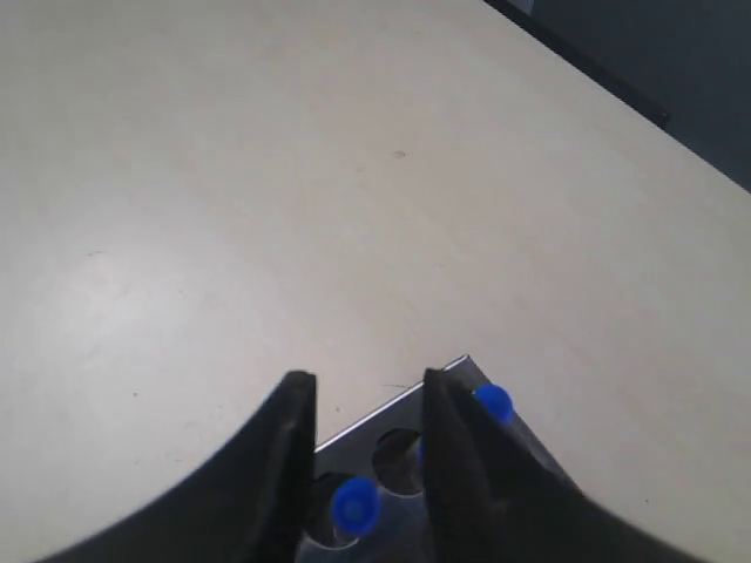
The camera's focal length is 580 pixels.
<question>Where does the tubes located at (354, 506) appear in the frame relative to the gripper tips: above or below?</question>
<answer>below</answer>
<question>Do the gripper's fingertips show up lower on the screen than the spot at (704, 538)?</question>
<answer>no</answer>
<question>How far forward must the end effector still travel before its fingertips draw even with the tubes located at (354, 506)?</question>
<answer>1.3 cm</answer>
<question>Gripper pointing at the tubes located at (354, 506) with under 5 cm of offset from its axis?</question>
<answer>yes</answer>
